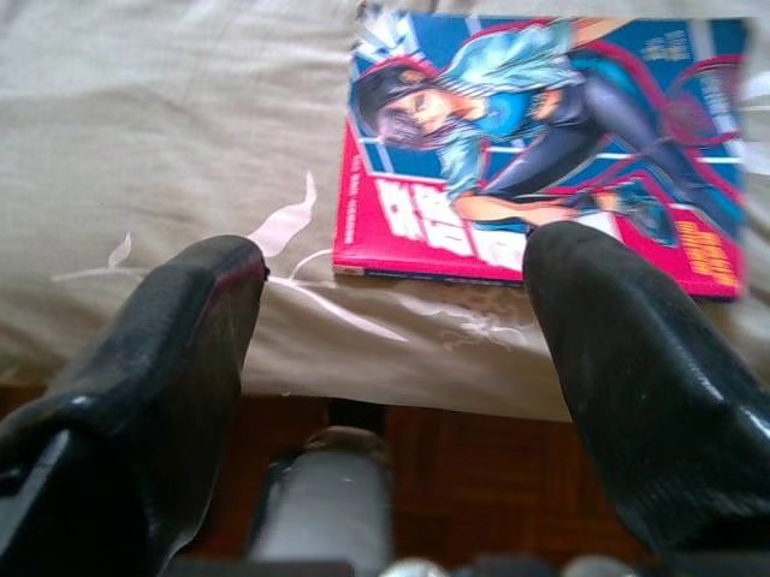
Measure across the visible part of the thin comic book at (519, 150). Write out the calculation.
True size ~ 20.0 cm
Edges: (344, 144), (739, 159)
Apparent size = sqrt((739 - 344)**2 + (159 - 144)**2) = 395 px
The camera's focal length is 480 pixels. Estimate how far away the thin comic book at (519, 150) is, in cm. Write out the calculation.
Depth = focal length * true size / apparent size = 480 * 20.0 / 395 = 24.3 cm
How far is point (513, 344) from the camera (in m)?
0.247
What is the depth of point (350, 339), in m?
0.260
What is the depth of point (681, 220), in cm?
23.7
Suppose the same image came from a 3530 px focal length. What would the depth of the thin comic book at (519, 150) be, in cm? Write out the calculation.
Depth = focal length * true size / apparent size = 3530 * 20.0 / 395 = 178.7 cm
